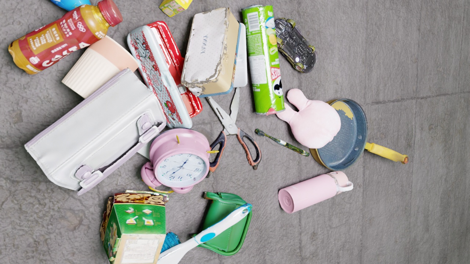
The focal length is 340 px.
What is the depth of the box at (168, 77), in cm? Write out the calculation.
Edges: (140, 26), (191, 128)
Physical span parallel to the image plane ≈ 21.6 cm
Apparent span = √((191 − 140)² + (128 − 26)²) = 114 px
Distance = focal length × physical span ÷ apparent span = 340 × 21.6 ÷ 114 = 64.4 cm
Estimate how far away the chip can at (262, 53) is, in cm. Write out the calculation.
Edges: (256, 5), (271, 114)
Physical span parallel to the image plane ≈ 24.6 cm
Apparent span = √((271 − 256)² + (114 − 5)²) = 110 px
Distance = focal length × physical span ÷ apparent span = 340 × 24.6 ÷ 110 = 76.0 cm
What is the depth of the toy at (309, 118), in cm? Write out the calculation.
Edges: (284, 103), (337, 133)
Physical span parallel to the image plane ≈ 15.1 cm
Apparent span = √((337 − 284)² + (133 − 103)²) = 61 px
Distance = focal length × physical span ÷ apparent span = 340 × 15.1 ÷ 61 = 84.2 cm
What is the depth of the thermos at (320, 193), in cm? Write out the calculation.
Edges: (279, 203), (348, 178)
Physical span parallel to the image plane ≈ 19.1 cm
Apparent span = √((348 − 279)² + (203 − 178)²) = 73 px
Distance = focal length × physical span ÷ apparent span = 340 × 19.1 ÷ 73 = 89.0 cm
